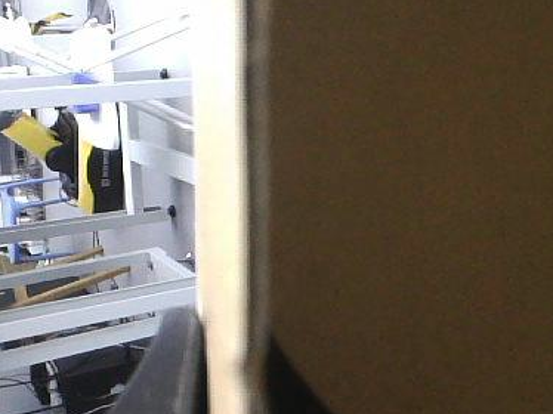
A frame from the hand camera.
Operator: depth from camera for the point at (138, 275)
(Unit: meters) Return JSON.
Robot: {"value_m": 3.12}
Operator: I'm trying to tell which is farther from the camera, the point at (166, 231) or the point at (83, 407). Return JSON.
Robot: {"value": "point at (166, 231)"}
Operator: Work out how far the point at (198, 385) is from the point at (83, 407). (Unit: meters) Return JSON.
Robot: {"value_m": 2.40}
